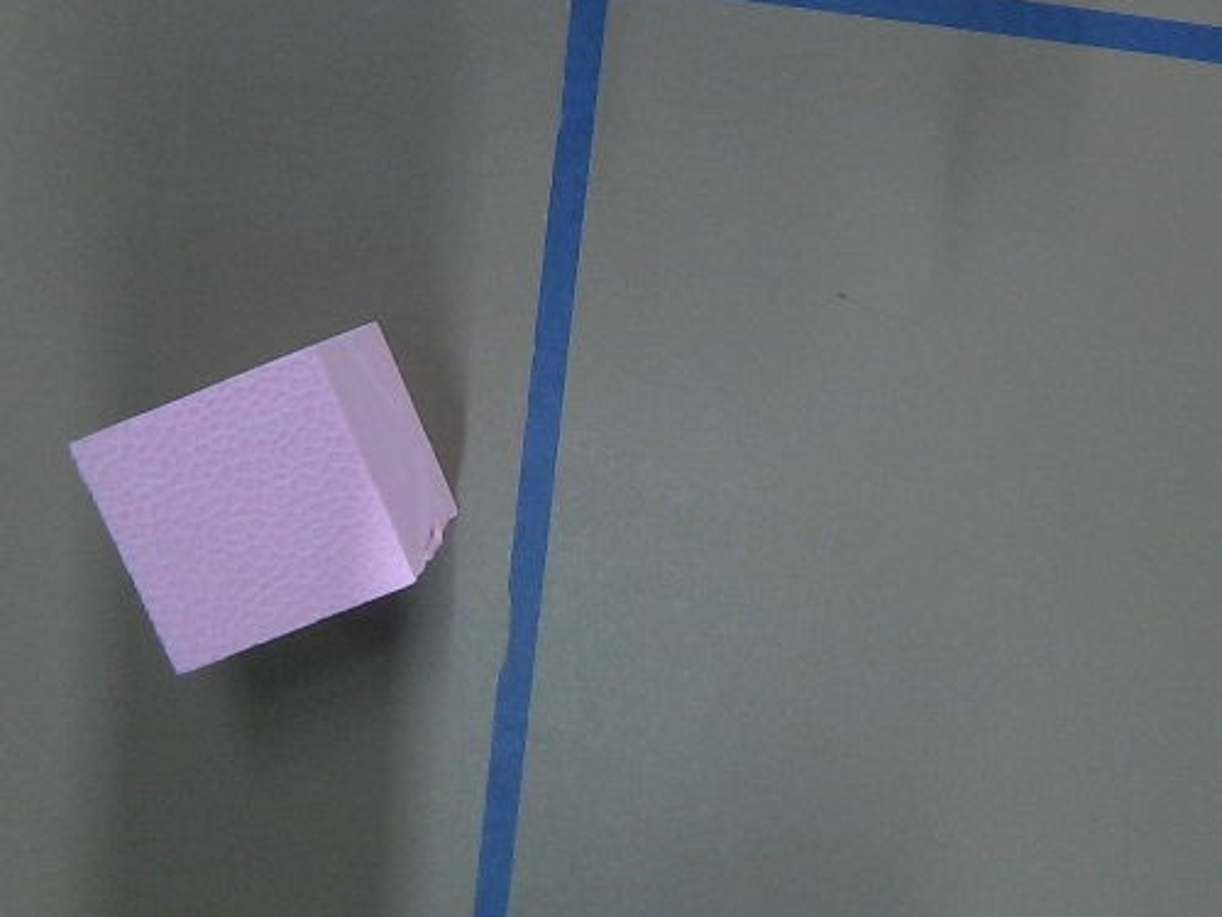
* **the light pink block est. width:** 0.082 m
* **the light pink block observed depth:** 0.263 m
